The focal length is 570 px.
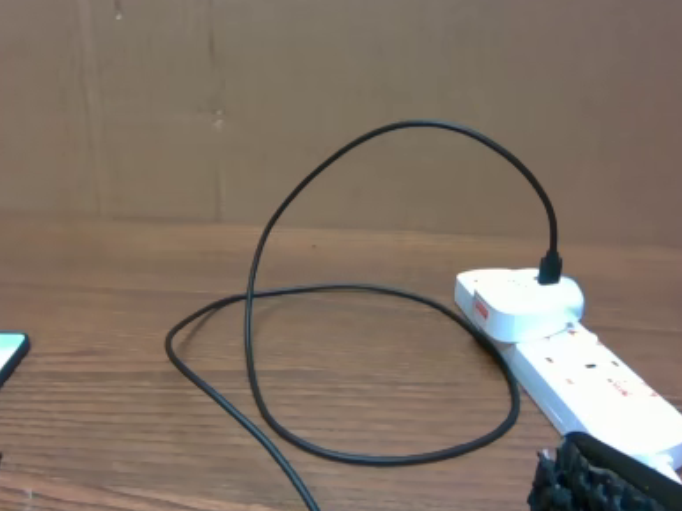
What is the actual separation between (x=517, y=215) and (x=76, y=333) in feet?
1.46

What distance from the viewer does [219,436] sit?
0.35 metres

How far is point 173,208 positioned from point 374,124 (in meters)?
0.24

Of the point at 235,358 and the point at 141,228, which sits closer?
the point at 235,358

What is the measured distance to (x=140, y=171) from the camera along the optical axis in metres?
0.62

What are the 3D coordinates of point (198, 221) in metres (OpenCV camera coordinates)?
(-0.164, -0.039, 0.643)

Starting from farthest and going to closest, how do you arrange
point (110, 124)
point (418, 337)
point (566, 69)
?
point (110, 124), point (566, 69), point (418, 337)

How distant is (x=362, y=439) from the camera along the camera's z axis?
0.35 m

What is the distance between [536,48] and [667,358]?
0.968 feet

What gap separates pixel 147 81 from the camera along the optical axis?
58.4 cm

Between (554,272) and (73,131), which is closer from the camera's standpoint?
(554,272)

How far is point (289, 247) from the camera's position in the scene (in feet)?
1.92

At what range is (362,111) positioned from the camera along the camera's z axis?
0.58m

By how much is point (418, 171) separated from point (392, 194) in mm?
36

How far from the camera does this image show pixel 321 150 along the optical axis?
0.60 metres

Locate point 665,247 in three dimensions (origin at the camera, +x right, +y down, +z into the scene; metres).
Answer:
(0.321, -0.008, 0.608)

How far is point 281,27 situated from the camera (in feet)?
1.82

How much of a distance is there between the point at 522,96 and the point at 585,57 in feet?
0.20

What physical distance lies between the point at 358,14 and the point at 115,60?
10.07 inches

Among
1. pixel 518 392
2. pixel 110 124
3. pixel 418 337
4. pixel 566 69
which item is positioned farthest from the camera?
pixel 110 124

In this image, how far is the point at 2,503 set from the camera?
292mm

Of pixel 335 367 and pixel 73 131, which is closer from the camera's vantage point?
pixel 335 367

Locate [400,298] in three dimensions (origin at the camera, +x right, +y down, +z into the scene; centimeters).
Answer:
(5.0, 3.7, 50.0)
